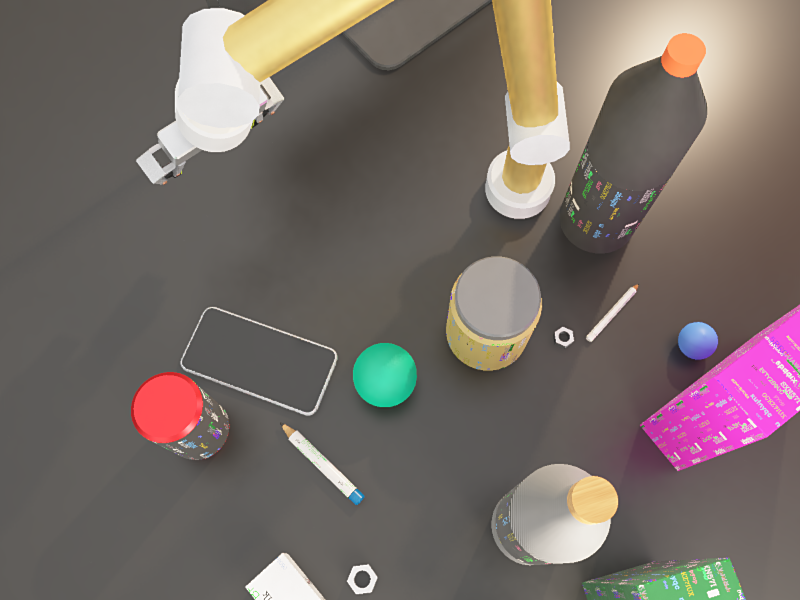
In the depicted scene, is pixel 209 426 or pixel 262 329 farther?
pixel 262 329

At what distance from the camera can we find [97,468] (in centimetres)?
82.0

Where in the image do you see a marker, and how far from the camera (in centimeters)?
(323,465), 80.6 centimeters

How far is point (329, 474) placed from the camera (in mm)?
804

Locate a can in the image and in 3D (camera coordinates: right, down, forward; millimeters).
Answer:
(179, 416), at (-201, 106, 714)

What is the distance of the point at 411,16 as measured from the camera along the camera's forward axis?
99.3cm

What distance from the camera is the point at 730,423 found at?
0.648 m

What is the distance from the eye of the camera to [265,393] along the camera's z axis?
2.744ft

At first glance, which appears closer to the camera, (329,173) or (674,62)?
(674,62)

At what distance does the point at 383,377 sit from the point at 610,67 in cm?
50.0

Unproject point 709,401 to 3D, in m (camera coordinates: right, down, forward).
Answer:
(0.260, 0.085, 0.657)

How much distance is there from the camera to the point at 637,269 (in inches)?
34.91

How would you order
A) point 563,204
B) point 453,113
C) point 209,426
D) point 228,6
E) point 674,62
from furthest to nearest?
point 453,113
point 563,204
point 228,6
point 209,426
point 674,62

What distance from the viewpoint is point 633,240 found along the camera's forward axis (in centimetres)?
89.8

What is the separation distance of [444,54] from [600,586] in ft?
2.114

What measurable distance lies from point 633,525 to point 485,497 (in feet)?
0.498

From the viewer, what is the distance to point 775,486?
80.6cm

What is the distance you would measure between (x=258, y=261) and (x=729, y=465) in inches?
21.83

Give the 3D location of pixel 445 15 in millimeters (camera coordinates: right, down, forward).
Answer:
(58, -361, 993)
